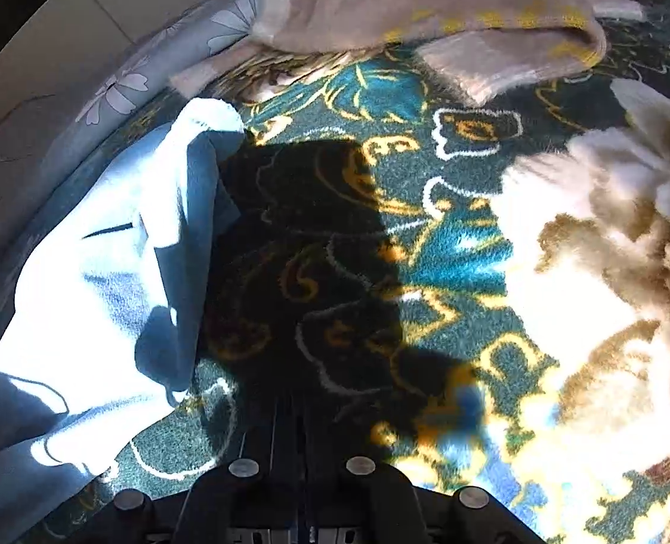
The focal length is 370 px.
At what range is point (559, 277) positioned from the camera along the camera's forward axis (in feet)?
0.38

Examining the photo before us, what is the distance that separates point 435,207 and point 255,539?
138 mm

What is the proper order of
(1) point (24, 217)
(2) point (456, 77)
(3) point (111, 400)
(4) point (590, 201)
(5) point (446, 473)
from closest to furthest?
1. (5) point (446, 473)
2. (4) point (590, 201)
3. (3) point (111, 400)
4. (2) point (456, 77)
5. (1) point (24, 217)

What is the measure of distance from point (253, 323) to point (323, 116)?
14.6cm

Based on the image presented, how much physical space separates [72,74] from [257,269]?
6.217 feet

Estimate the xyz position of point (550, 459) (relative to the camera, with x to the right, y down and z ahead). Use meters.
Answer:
(0.068, 0.055, 0.087)

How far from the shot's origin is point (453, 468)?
0.321 ft

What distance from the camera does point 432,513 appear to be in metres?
0.07

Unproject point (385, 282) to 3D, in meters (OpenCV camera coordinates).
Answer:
(0.020, 0.004, 0.143)

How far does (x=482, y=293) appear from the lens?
0.12 meters

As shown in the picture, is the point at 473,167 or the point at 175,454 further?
the point at 473,167

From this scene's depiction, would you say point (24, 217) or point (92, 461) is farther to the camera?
point (24, 217)

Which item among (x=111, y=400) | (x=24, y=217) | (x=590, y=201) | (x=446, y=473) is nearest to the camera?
(x=446, y=473)

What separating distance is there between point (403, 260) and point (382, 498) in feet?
0.32

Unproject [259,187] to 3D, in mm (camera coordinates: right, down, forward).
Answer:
(-43, -50, 207)

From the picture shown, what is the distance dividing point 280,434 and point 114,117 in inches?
23.17

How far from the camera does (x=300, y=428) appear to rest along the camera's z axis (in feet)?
0.31

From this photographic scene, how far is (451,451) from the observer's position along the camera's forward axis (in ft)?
0.33

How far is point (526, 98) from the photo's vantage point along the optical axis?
16.7 centimetres

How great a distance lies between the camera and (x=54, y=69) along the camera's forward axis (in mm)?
1179

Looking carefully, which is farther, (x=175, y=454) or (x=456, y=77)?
(x=456, y=77)

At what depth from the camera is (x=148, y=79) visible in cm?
45.7

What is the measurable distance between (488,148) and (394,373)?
0.11 meters
